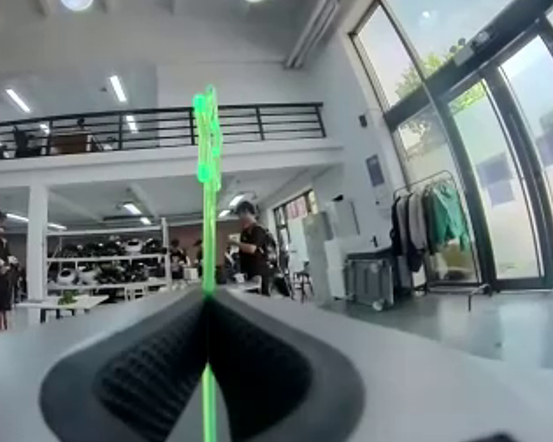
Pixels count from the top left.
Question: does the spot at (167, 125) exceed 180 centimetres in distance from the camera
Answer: Yes

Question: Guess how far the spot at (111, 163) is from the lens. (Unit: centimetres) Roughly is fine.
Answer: 357 centimetres

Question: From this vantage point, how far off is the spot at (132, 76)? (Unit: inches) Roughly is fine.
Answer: 196 inches

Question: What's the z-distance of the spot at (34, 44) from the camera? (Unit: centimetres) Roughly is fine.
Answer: 325 centimetres

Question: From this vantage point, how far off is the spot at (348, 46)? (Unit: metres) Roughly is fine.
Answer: 4.21 metres

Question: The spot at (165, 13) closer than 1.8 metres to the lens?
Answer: No

